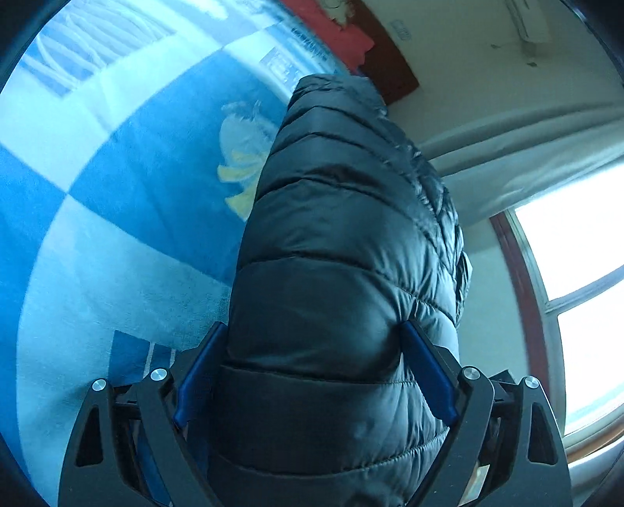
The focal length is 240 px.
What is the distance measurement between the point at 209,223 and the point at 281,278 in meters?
0.056

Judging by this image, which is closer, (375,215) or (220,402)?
(220,402)

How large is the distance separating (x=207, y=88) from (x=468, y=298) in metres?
0.878

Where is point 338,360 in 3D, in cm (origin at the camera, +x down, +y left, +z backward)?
(3.9, -0.9, -8.7)

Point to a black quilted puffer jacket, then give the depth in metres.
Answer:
[343, 234], 0.107 metres

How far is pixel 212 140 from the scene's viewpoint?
0.442 ft

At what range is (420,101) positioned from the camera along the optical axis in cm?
125.9

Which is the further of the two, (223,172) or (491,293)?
(491,293)

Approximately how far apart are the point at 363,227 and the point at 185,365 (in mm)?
96

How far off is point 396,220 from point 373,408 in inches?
3.69

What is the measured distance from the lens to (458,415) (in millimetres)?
51

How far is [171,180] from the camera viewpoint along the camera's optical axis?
4.12 inches

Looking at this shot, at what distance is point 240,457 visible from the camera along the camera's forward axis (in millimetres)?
66

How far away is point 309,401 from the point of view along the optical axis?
0.254 ft

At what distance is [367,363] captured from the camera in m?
0.091

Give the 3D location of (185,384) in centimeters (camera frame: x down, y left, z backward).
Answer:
(4.1, 4.2, -6.3)

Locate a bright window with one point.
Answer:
(577,253)

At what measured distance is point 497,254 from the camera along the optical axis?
2.243ft

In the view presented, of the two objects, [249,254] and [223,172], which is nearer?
[249,254]
